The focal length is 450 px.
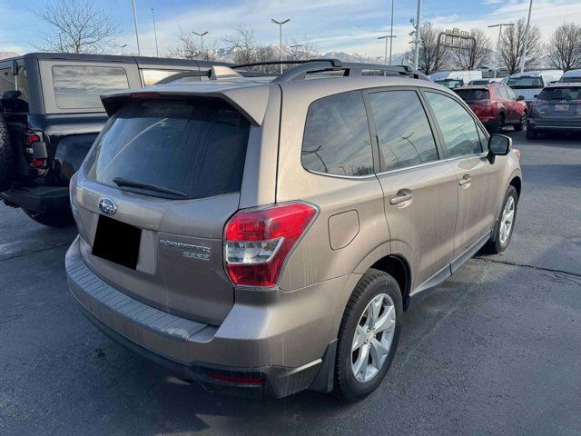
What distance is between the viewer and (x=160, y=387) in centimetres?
275

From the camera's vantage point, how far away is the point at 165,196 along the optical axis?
2.13 m

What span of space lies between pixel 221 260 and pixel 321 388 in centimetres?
86

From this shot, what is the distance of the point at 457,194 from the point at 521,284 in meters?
1.41

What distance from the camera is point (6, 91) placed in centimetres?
527

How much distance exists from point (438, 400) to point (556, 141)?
1383cm

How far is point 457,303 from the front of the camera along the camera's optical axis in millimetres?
3738

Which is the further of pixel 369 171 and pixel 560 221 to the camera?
pixel 560 221

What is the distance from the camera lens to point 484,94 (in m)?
14.3

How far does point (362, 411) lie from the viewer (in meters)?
2.52

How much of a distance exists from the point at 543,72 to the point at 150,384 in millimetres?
29711

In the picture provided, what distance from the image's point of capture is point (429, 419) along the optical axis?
8.03ft

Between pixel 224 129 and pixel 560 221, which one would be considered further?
pixel 560 221

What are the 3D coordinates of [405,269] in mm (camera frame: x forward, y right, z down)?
(2777, 707, 316)

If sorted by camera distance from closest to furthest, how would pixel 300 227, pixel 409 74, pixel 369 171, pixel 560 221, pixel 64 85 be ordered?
pixel 300 227
pixel 369 171
pixel 409 74
pixel 64 85
pixel 560 221

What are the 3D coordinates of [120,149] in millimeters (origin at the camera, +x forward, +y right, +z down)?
(2557, -964, -388)

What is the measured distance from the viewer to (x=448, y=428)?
2.38 metres

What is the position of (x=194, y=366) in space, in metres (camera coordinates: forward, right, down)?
(2.02, -0.43, 0.66)

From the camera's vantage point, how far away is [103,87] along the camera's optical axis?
5543mm

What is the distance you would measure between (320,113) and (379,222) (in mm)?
647

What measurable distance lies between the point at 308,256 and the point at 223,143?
645mm

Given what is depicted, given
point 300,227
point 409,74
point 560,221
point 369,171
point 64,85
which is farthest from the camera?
point 560,221

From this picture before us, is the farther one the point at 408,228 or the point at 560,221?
the point at 560,221
